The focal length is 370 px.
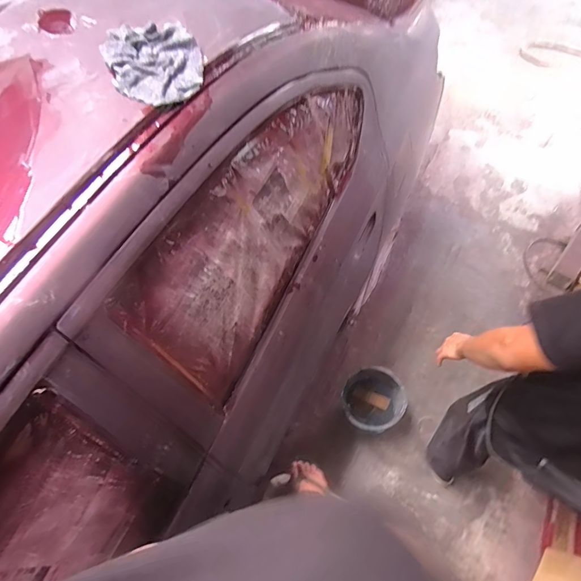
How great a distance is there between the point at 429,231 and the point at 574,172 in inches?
32.31

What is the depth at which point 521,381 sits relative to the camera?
32.22 inches

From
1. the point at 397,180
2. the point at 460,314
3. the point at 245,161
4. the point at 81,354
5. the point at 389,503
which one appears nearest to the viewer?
the point at 81,354

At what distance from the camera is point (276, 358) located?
2.915 ft

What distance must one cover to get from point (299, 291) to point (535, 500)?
1325mm

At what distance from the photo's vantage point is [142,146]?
0.57 meters

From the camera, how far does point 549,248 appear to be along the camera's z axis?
1851 mm

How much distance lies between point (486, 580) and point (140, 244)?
166.1cm

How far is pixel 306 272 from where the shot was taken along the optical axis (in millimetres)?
925

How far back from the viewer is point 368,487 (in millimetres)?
1568

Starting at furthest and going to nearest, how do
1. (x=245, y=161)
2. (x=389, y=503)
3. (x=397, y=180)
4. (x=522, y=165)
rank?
(x=522, y=165)
(x=389, y=503)
(x=397, y=180)
(x=245, y=161)

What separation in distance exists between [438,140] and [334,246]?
165.7 cm

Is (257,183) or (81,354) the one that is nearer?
(81,354)

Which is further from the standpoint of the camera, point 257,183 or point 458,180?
point 458,180

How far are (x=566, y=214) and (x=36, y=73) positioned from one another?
7.385ft

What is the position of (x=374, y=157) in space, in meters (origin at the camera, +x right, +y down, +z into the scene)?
(0.239, -0.378, 1.048)

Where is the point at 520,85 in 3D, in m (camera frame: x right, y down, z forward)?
(1.345, -1.196, 2.152)

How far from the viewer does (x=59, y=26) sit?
24.22 inches

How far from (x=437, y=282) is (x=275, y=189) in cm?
139.7

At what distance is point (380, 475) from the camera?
158.0cm

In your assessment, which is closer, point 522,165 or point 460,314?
point 460,314

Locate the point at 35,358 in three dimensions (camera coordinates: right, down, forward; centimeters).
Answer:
(-32.5, 8.7, 47.1)

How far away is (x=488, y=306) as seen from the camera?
180.5 centimetres
